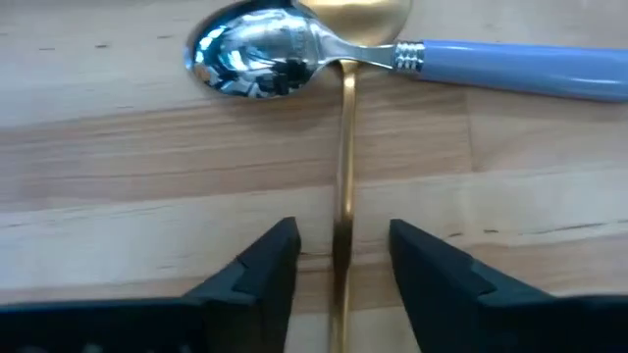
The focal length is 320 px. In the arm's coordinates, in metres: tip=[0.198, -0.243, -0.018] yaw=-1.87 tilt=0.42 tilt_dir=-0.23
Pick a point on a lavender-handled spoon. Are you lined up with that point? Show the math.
Lavender-handled spoon: at (491, 67)
Where the gripper would land: (350, 230)
Offset right in the image ≈ 0.044 m
Offset up in the image ≈ 0.052 m
Image right, in the arm's axes = (cos(yaw), sin(yaw)) = (cos(-1.87), sin(-1.87)) = (-0.295, -0.956)
Image up, in the arm's axes = (-sin(yaw), cos(yaw)) = (0.956, -0.295)
Move = offset right × image right + offset up × image up = 0.044 × (-0.295, -0.956) + 0.052 × (0.956, -0.295) = (0.037, -0.057) m
New position = tip + move = (0.198, -0.243) + (0.037, -0.057) = (0.235, -0.300) m
Distance to move = √(0.037² + (-0.057)²) = 0.068 m
Lined up (within 0.02 m)? 0.068 ≥ 0.02, so no
